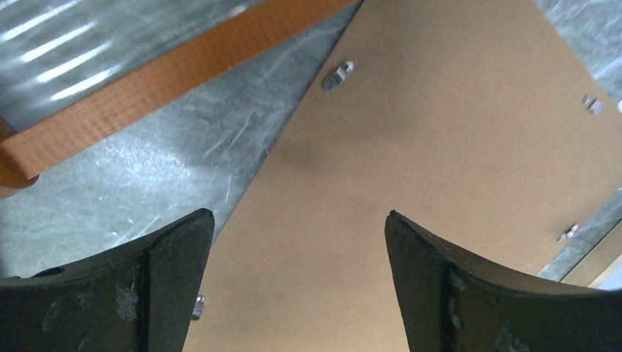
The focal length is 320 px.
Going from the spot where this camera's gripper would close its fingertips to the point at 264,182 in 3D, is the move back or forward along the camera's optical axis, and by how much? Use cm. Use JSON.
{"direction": "forward", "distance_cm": 6.0}

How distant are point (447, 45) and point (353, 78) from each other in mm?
66

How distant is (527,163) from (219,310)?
274mm

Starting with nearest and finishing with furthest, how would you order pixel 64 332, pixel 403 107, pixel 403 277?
1. pixel 64 332
2. pixel 403 277
3. pixel 403 107

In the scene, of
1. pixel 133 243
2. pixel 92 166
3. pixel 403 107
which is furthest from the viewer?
pixel 403 107

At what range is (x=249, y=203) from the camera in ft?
0.698

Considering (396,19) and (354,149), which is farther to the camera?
(354,149)

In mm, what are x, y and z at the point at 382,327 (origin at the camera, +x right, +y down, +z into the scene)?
(68, 140, 294)

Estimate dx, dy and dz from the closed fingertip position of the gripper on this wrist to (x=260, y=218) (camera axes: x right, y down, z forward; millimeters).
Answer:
(-28, 10, 70)

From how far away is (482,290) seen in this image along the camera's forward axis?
65 millimetres

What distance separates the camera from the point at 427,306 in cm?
9.5

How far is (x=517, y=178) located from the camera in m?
0.261

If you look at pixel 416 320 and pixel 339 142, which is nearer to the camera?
pixel 416 320

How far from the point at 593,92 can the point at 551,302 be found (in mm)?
285

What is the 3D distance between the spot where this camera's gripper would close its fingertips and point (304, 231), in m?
0.086

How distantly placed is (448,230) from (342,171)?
0.116 m

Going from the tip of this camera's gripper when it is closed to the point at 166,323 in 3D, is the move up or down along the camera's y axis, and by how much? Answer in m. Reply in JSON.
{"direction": "down", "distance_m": 0.029}

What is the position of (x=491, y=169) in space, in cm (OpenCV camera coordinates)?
(14.4, -0.7, 25.0)

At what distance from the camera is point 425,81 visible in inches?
8.20

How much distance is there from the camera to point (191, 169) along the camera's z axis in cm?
19.4

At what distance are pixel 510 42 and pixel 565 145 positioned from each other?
0.112 m

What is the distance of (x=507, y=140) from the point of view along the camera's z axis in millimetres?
243

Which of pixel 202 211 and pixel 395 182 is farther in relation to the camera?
pixel 395 182

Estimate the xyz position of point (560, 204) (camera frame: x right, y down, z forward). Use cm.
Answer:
(22.9, 2.4, 28.7)

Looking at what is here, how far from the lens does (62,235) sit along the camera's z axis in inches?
7.54

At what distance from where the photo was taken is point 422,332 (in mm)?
99

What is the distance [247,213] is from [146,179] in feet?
0.216
